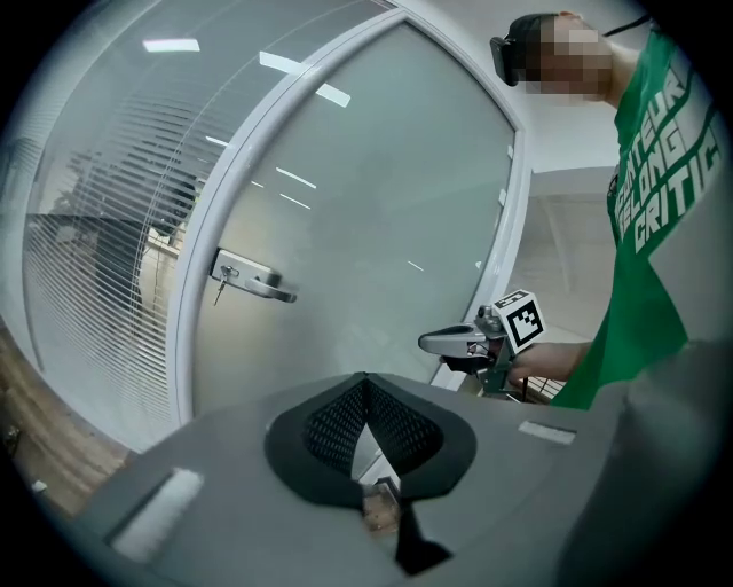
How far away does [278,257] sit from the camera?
39.7cm

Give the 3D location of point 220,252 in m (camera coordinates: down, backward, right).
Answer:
(-0.087, -0.334, -0.345)

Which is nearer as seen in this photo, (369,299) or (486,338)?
(486,338)

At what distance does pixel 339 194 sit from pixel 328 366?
497mm

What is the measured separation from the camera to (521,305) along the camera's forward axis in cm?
19.2

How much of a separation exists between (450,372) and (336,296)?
0.606m

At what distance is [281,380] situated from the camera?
18.15 inches

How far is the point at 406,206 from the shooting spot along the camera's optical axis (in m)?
0.486

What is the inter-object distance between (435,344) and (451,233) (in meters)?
0.475

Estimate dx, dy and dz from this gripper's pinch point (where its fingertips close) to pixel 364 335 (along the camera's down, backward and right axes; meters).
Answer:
(0.089, -0.419, -0.014)

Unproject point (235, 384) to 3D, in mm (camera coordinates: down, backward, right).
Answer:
(288, -411, -397)

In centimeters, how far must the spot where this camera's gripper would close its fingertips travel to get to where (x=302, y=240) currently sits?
38.5

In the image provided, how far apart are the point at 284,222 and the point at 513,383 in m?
0.563

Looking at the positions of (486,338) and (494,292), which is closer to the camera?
(486,338)

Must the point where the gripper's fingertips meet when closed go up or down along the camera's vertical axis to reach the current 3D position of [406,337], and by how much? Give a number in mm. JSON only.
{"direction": "down", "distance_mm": 116}

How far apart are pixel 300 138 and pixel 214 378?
713mm

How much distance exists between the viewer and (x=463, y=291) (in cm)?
64.8

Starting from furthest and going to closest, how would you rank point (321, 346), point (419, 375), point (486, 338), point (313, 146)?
point (419, 375) → point (321, 346) → point (313, 146) → point (486, 338)

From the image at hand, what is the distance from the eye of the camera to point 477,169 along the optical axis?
1.830ft

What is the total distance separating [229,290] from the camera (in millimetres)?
365

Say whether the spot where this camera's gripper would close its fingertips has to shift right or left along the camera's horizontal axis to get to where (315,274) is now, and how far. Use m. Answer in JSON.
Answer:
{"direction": "left", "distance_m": 0.141}

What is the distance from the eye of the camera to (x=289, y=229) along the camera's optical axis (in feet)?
1.284

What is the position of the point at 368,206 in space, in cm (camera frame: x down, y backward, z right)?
(-22.6, -44.7, 0.4)

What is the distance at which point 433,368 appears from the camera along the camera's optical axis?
2.239 ft

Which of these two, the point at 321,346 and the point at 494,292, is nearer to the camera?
the point at 321,346

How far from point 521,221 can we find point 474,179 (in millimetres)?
377

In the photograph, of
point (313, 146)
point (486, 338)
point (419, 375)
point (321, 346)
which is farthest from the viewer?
point (419, 375)
